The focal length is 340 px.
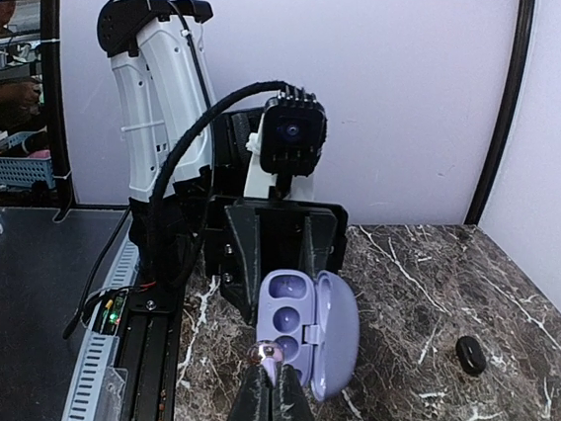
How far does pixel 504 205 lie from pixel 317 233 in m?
0.76

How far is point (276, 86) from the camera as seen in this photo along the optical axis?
19.8 cm

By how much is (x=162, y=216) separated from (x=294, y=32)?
16.56 inches

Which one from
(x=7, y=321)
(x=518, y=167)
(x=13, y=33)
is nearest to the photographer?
(x=7, y=321)

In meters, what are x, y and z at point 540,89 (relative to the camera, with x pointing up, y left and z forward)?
(0.277, -0.607, 0.593)

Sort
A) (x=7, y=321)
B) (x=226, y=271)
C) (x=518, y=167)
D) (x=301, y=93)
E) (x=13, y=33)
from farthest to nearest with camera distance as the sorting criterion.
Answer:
1. (x=518, y=167)
2. (x=13, y=33)
3. (x=7, y=321)
4. (x=226, y=271)
5. (x=301, y=93)

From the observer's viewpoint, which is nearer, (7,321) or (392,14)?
(7,321)

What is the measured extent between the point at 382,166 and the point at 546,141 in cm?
40.4

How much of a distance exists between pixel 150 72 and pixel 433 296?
54.6 centimetres

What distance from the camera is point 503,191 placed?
29.21 inches

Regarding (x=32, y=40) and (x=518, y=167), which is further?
(x=518, y=167)

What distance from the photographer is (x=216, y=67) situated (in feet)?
1.94

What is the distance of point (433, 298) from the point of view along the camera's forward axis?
0.53 meters

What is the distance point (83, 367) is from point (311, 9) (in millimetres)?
685

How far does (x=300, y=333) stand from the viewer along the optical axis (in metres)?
0.15

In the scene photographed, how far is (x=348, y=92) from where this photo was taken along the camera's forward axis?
2.139 feet

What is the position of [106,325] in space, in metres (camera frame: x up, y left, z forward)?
(-0.158, 0.237, 0.402)

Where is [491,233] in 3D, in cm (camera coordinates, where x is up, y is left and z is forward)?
(-6.2, -56.1, 78.1)

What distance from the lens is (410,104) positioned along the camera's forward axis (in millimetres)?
683

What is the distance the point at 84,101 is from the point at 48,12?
0.20m

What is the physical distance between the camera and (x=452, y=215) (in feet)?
2.80

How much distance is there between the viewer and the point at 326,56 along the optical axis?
24.07 inches

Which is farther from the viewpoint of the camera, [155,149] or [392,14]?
[392,14]
